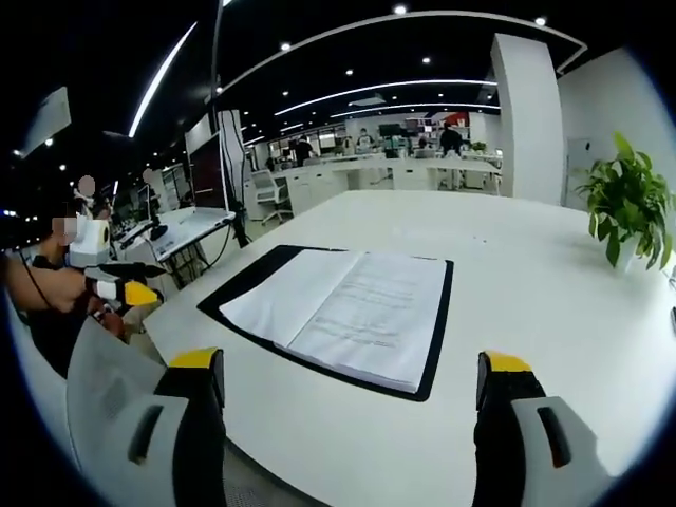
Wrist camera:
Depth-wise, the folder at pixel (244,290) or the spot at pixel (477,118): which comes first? The folder at pixel (244,290) is the nearer one.
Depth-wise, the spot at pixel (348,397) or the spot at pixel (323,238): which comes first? The spot at pixel (348,397) is the nearer one.
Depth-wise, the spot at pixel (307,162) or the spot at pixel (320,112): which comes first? The spot at pixel (307,162) is the nearer one.
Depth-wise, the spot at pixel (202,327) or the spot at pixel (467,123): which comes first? The spot at pixel (202,327) is the nearer one.
